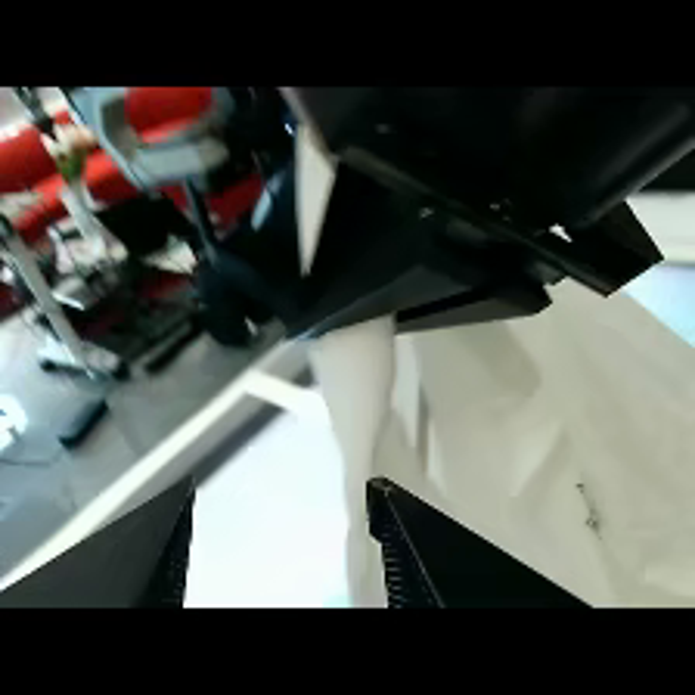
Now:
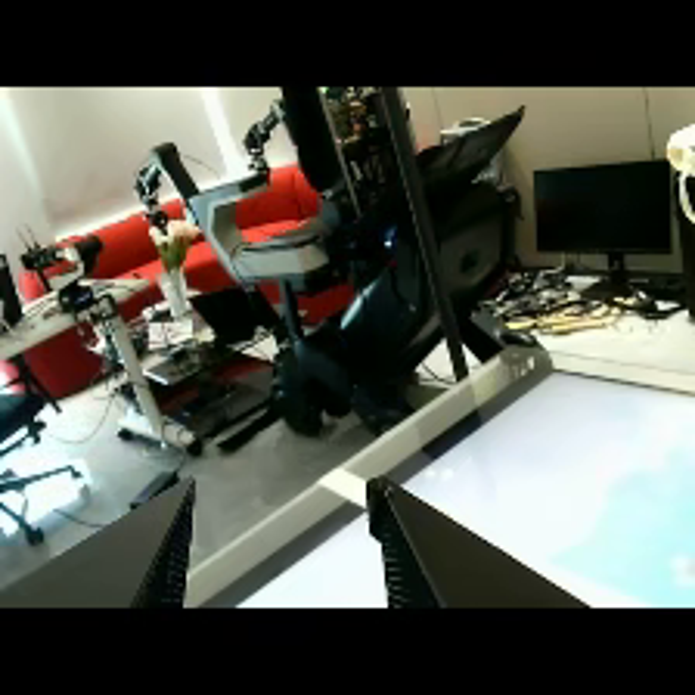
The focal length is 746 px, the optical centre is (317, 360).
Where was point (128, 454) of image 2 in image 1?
[53, 386]
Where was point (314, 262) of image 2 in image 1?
[215, 156]
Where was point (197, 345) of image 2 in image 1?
[110, 264]
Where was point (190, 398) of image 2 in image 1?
[110, 321]
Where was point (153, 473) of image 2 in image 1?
[80, 402]
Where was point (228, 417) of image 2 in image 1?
[151, 336]
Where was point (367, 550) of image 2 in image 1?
[273, 457]
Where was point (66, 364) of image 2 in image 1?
out of view
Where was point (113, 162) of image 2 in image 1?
out of view
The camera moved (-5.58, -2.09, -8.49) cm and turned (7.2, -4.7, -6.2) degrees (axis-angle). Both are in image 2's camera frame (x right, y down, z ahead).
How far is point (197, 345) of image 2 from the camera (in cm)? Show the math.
In image 1: (110, 264)
Lens distortion: small
Without the rotation = (110, 264) rotated by (-7.2, 4.7, 6.2) degrees = (182, 341)
Parallax in x = 182 - 197 = -15 px
Pixels from centre = 182 - 317 = -135 px
Depth = (focal length * move right - pixels from centre * move ahead) / parallax = (746 * (-5.58) - (-135) * (-8.49)) / (-15) = (-4162.68 - 1146.15) / (-15) = -5308.83 / (-15) = 353.9 cm
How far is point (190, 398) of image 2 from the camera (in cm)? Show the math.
In image 1: (110, 321)
Lens distortion: small
Without the rotation = (110, 321) rotated by (-7.2, 4.7, 6.2) degrees = (175, 396)
Parallax in x = 175 - 190 = -15 px
Pixels from centre = 175 - 317 = -142 px
Depth = (focal length * move right - pixels from centre * move ahead) / parallax = (746 * (-5.58) - (-142) * (-8.49)) / (-15) = (-4162.68 - 1205.58) / (-15) = -5368.26 / (-15) = 357.9 cm
